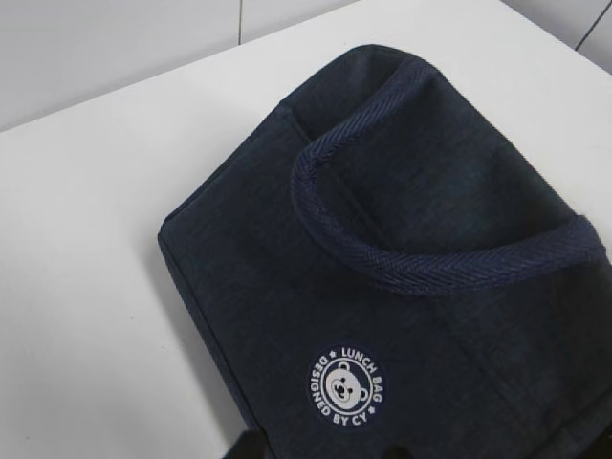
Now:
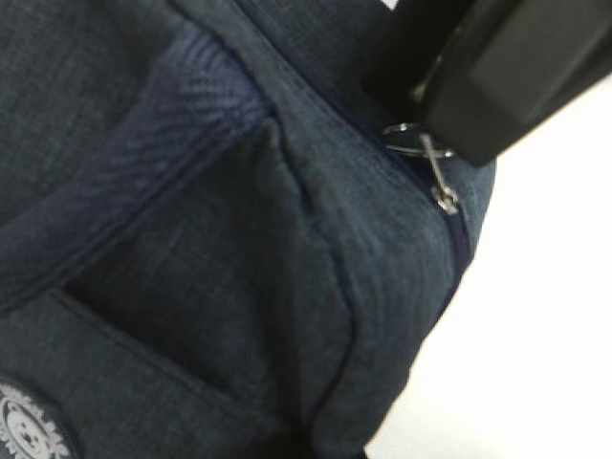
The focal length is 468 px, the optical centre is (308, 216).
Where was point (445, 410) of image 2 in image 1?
out of view
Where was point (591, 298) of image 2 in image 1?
out of view
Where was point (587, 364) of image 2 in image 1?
out of view
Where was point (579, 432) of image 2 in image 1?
out of view
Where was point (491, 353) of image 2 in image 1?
out of view
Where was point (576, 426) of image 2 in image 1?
out of view
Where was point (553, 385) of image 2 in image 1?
out of view
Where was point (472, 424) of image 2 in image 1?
out of view
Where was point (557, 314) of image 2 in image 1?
out of view
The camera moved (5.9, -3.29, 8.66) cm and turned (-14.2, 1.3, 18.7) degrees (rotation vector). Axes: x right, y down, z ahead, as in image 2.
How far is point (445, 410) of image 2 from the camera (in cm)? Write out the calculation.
In image 1: out of view, so can't triangulate
Depth ≈ 28.8 cm
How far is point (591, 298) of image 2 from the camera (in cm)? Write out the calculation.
In image 1: out of view, so can't triangulate
Depth ≈ 30.2 cm
